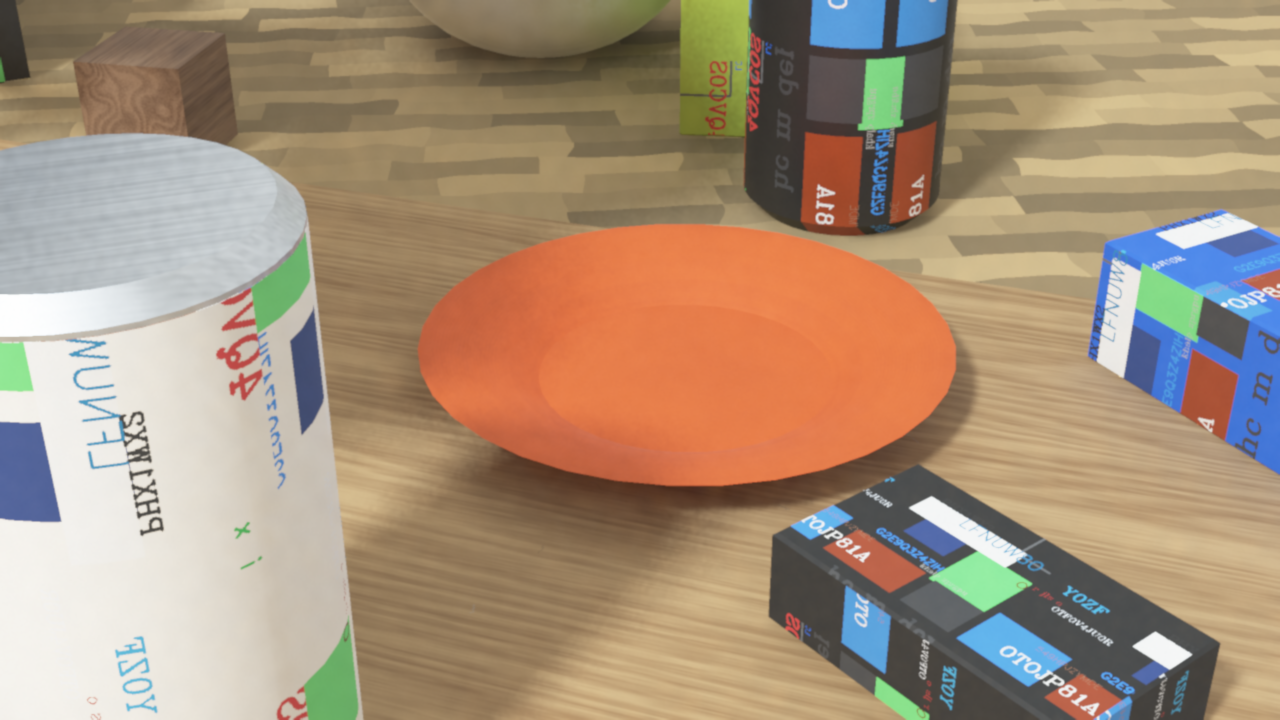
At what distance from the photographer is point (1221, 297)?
405 millimetres

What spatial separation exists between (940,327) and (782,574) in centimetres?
11.8

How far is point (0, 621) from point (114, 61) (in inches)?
13.66

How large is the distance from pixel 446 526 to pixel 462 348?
0.06 metres

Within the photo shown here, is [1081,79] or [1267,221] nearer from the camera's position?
[1267,221]

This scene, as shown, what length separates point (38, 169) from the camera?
257 millimetres

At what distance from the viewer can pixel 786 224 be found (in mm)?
528

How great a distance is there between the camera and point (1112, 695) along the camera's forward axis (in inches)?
11.69

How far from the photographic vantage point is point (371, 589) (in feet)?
1.19

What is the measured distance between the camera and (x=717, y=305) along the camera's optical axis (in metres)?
0.47

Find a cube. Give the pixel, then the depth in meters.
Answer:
[158,85], 0.549 meters

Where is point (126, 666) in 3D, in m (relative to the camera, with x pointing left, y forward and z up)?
(0.077, 0.246, -0.046)

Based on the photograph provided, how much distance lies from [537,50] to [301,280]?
0.42 meters

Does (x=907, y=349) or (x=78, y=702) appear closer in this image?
(x=78, y=702)

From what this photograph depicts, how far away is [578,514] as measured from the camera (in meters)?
0.39

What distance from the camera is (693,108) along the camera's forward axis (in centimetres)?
59.0

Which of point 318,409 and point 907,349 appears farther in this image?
point 907,349

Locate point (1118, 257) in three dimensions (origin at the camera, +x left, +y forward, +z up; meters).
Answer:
(-0.126, 0.431, 0.027)
